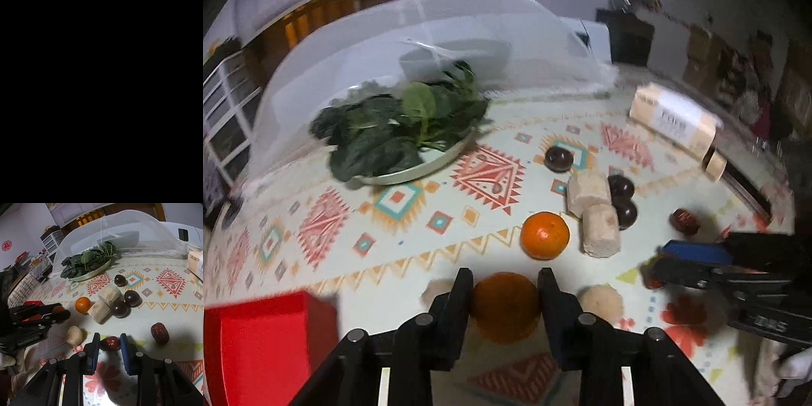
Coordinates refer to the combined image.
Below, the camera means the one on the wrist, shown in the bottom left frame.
What's the length of the vector from point (93,246) to the red date at (110,343) (cm)? Digits only.
52.5
Work out how far the red date at (110,343) is from the camera's viewpoint. Give it in cm. Digits only.
11.0
Estimate depth: point (96,315). Give it in cm. Digits only.
14.5
what is the distance from camera to point (71,307) minus the distance to the small pale chunk at (74,335)
Give it in cm. Digits only.
8.3
Give me the range from the camera to point (145,309). Give it in cm. Digits only.
14.4
What is the depth value of point (134,337) (cm)? Digits only.
12.2
I want to know how far point (51,256) is from the camera. Give it in cm. Digits only.
133.8
